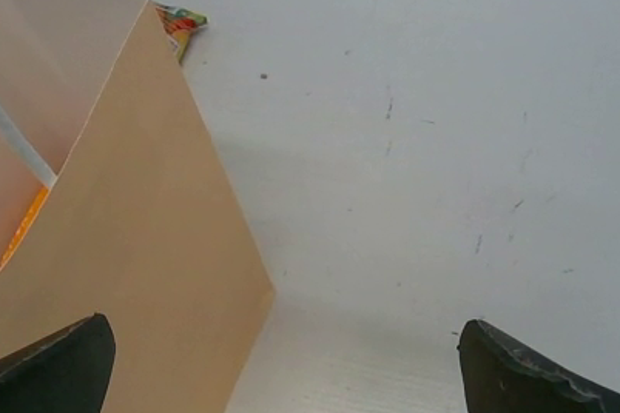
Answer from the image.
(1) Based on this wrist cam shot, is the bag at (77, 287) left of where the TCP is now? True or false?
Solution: True.
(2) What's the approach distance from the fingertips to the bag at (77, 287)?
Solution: 3.7 cm.
